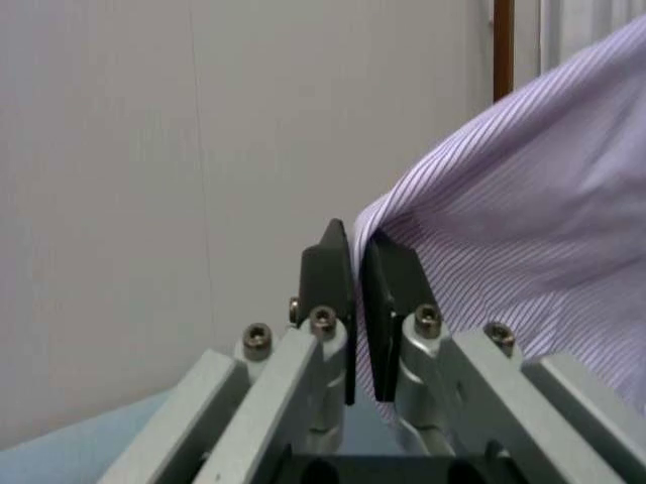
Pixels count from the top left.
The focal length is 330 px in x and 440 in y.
which one closer to camera, the spot at pixel [333, 47] or the spot at pixel [458, 255]? The spot at pixel [458, 255].
does the spot at pixel [349, 54] sit closer to the lens than the spot at pixel [132, 327] does
Reply YES or NO. NO.
checking depth order, the spot at pixel [256, 267] or the spot at pixel [95, 295] nearer the camera? The spot at pixel [95, 295] is closer.
Estimate, in the real 3D scene, the distance from the spot at pixel [256, 267] to the spot at pixel [349, 54]. Use centimeters. ~36.3 centimeters
I'd like the distance from the camera to the spot at pixel [250, 52]. Use centimeters. Maybe 54.6 centimeters.
